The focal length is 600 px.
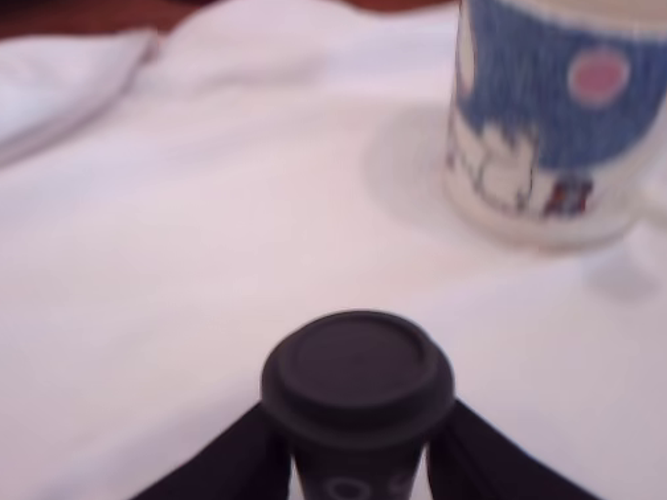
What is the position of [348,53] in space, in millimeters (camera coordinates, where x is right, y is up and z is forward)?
(7, 87, 267)

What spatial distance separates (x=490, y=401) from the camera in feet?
0.507

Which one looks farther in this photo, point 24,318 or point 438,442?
point 24,318

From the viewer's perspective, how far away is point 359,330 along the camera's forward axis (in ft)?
0.337

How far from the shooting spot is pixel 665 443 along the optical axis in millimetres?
148

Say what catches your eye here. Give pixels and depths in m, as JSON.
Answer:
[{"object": "white cloth", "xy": [170, 278], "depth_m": 0.180}, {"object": "capsule", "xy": [356, 409], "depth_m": 0.087}, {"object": "cup", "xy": [572, 93], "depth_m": 0.158}]

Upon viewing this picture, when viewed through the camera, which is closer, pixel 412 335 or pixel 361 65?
pixel 412 335

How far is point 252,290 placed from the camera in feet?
0.583

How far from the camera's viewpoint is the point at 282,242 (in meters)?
0.192

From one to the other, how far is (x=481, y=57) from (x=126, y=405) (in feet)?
0.439

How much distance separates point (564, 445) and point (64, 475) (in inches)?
4.67

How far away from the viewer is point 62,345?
0.161 meters

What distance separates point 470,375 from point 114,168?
0.139m

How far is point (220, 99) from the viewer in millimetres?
246

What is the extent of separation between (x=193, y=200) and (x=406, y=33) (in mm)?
137

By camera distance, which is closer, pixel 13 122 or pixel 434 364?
pixel 434 364

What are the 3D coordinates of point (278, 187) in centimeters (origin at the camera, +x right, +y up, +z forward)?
(-1.9, 2.2, 21.1)

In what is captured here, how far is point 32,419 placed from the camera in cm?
14.6
